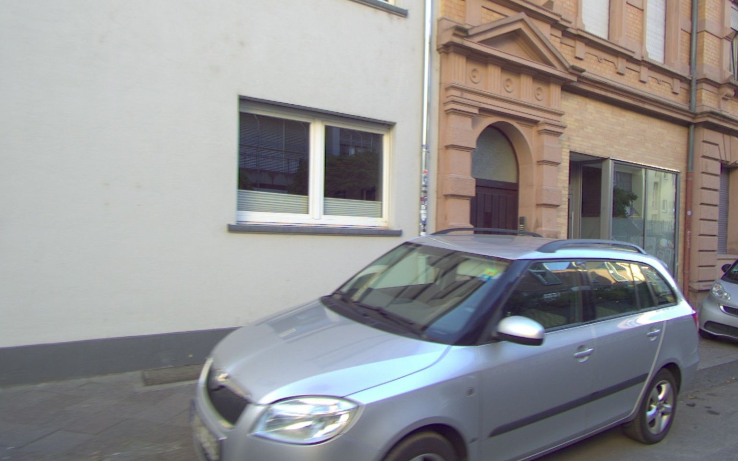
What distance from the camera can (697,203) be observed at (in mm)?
10439

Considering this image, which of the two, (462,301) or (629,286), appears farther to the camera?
(462,301)

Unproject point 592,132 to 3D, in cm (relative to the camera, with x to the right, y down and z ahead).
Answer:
(414, -174, 875)

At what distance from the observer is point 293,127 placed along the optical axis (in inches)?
335

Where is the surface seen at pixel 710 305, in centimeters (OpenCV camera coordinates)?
(508, 107, 696)

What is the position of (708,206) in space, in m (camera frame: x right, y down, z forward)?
(7.75, -0.53, 10.73)

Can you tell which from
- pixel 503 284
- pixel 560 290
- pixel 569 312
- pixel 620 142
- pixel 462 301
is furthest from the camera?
pixel 620 142

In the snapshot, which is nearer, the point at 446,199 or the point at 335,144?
the point at 446,199

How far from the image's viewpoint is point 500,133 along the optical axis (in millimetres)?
7990

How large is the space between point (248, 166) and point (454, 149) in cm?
640

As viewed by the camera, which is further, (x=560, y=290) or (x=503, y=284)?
(x=560, y=290)

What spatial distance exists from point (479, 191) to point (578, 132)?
2.47 metres

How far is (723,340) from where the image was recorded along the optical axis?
685 cm

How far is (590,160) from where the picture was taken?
9.67m

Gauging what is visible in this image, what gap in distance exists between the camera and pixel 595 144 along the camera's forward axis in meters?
8.78

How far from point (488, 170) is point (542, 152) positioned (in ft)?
3.40

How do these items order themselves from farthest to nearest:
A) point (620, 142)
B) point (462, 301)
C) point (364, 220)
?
1. point (620, 142)
2. point (364, 220)
3. point (462, 301)

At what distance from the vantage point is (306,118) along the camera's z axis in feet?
19.6

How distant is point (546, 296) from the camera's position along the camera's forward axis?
3.53m

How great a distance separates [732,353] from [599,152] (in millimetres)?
4036

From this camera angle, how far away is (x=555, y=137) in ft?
26.8

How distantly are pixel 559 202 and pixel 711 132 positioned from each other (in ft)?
17.7

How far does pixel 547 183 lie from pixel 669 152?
4.46m
